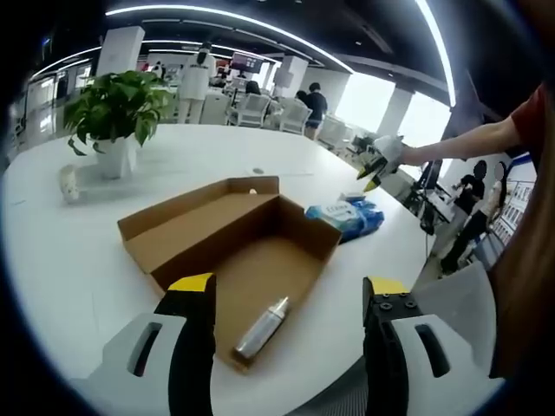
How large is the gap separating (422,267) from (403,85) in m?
5.486

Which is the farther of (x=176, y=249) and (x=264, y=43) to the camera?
(x=264, y=43)

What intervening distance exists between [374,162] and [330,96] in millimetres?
5939

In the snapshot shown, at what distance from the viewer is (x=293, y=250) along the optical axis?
382 millimetres

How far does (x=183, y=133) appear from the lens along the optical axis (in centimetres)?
75.2

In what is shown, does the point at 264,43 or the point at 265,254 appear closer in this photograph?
the point at 265,254

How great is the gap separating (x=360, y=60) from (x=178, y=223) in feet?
19.023

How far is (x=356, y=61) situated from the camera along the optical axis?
12.842 feet

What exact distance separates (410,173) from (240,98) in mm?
2964

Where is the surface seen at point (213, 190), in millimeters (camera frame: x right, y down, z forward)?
(-170, -25, 414)

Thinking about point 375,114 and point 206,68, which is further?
point 375,114

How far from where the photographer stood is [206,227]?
10.62 inches

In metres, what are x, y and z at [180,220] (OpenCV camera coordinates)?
(-0.200, 0.038, 0.311)

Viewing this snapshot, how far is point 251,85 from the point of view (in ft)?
8.592

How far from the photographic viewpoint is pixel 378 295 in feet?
0.258

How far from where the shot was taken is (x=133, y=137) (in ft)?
1.150

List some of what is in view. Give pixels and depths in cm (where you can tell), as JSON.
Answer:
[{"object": "potted plant", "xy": [113, 108]}, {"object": "round table", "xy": [78, 260]}, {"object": "silver bottle", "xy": [257, 329], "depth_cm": 20.1}, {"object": "brown cardboard shoe box", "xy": [234, 234], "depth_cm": 30.1}, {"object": "wipes pack", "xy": [347, 217], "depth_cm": 43.5}]

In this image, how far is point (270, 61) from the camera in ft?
17.084
